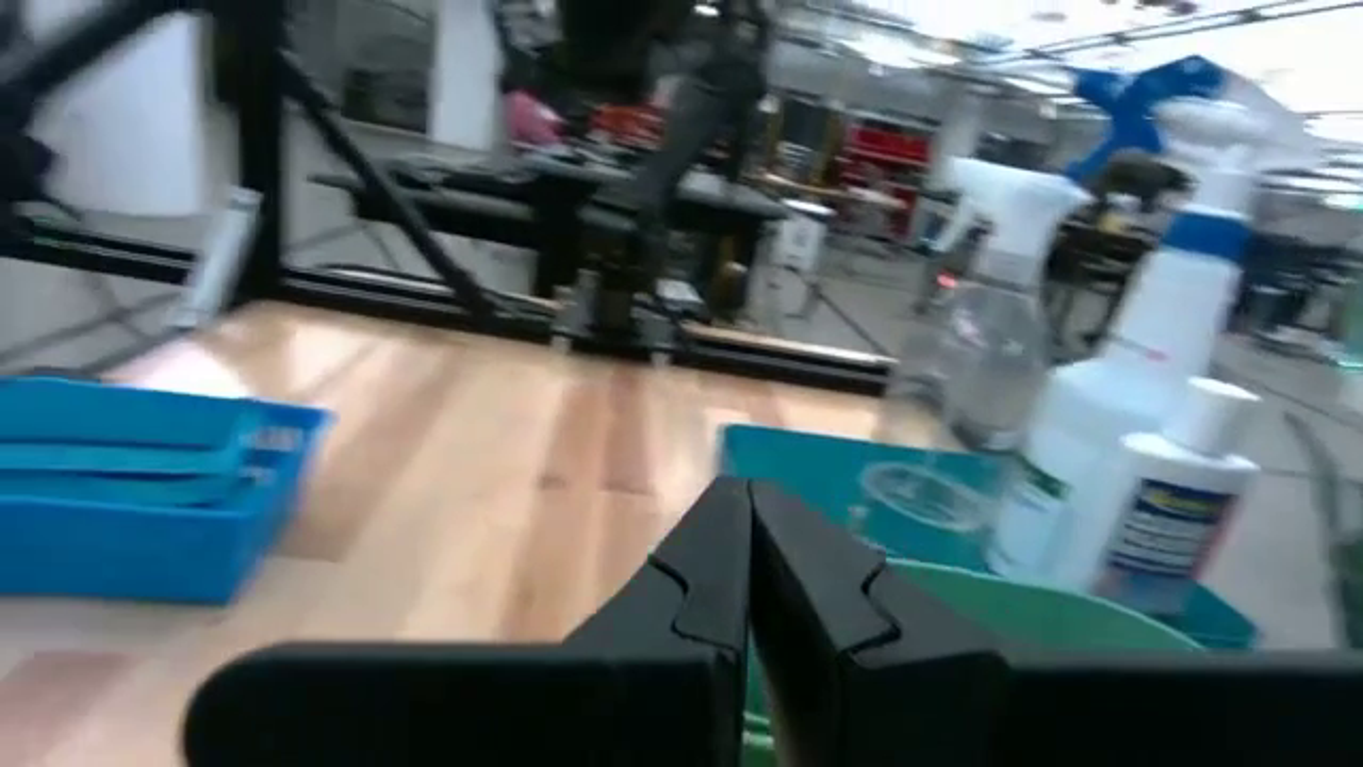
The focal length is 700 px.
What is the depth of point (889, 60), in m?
4.853
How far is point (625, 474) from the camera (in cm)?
51.5
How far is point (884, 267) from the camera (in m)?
5.523
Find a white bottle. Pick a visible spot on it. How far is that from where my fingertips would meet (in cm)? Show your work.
Where the fingertips would meet: at (749, 503), depth ≈ 10.9 cm
White bottle: at (1146, 529), depth ≈ 31.2 cm
Forward = object depth - fingertip depth = 31.2 - 10.9 = 20.3 cm
Right of the fingertips ≈ 20.0 cm
Down from the fingertips ≈ 4.7 cm
Total distance = √(forward² + right² + down²) = √(20.3² + 20.0² + 4.7²) = 28.9 cm
